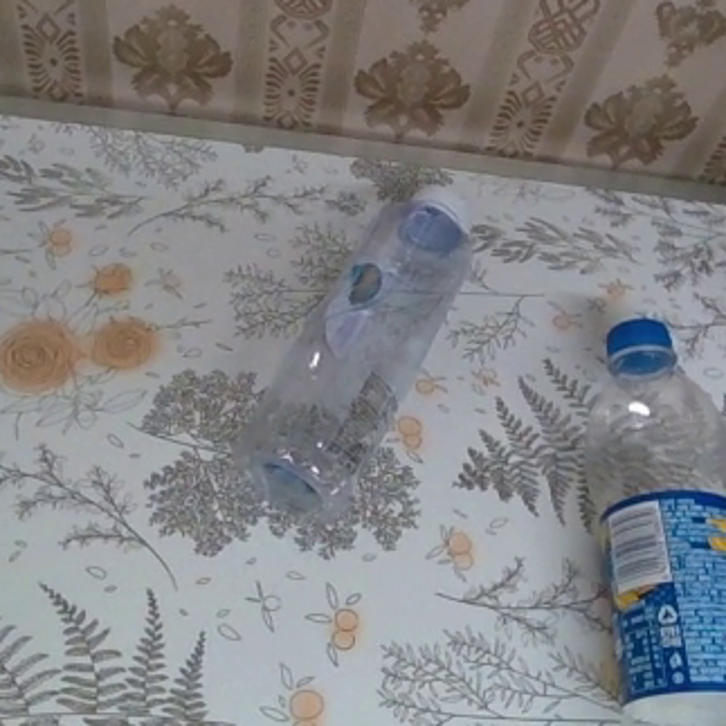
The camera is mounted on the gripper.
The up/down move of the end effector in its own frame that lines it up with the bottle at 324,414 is 0.13 meters down.
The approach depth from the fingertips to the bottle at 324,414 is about 0.24 meters.
